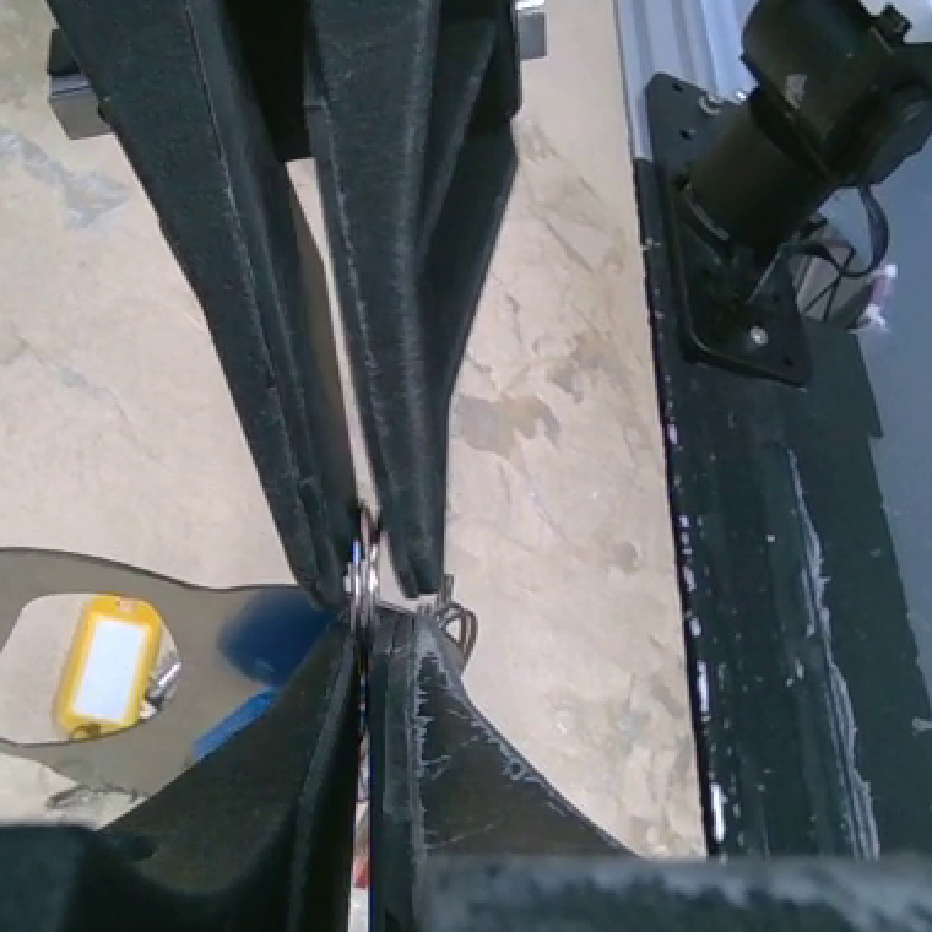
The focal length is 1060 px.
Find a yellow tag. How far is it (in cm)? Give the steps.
Pixel: (116, 638)
Edges: (90, 737), (128, 599)
Span in the image = √((128 - 90)² + (737 - 599)²) = 143 px
Real span ≈ 4.1 cm
Depth = focal length × real span / span in the image = 1060 × 4.1 / 143 = 30.4 cm
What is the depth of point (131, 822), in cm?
8.0
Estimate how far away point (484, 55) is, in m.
0.15
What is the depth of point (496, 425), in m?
0.41
